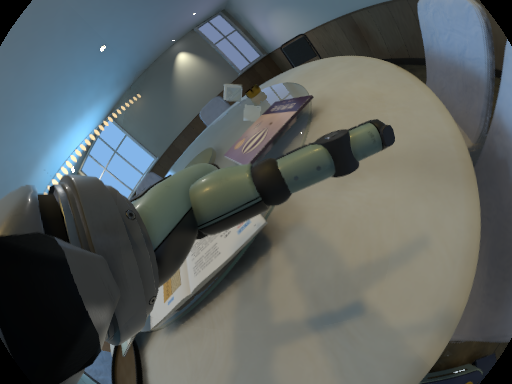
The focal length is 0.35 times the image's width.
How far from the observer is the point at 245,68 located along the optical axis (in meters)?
3.49

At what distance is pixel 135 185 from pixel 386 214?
4.71 m

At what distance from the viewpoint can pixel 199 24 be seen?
8.690ft

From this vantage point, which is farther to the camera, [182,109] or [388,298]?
[182,109]

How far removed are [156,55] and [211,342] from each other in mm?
4431

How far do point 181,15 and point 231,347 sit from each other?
3900 mm

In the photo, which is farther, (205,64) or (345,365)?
(205,64)

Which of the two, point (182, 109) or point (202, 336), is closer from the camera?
point (202, 336)

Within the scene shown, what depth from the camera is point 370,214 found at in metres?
0.19

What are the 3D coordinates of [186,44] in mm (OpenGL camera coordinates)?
(-1562, 3316, -2802)

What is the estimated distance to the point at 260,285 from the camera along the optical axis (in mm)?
241

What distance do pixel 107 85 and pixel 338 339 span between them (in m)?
3.70

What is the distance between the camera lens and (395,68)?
30.6 cm

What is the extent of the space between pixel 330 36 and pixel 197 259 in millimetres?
3311

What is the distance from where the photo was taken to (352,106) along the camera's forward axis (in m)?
0.35

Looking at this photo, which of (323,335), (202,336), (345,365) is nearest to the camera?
(345,365)

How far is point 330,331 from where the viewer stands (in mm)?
140

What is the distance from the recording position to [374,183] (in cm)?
21.3

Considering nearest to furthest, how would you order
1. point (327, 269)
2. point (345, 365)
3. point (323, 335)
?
point (345, 365) < point (323, 335) < point (327, 269)

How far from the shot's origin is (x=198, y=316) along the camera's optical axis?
27.3 centimetres

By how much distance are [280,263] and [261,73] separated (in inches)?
180.07

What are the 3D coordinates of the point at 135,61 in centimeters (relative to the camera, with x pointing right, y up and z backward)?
(-218.5, 236.6, -206.7)

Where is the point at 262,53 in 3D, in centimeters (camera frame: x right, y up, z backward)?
(16.1, 342.9, -346.5)
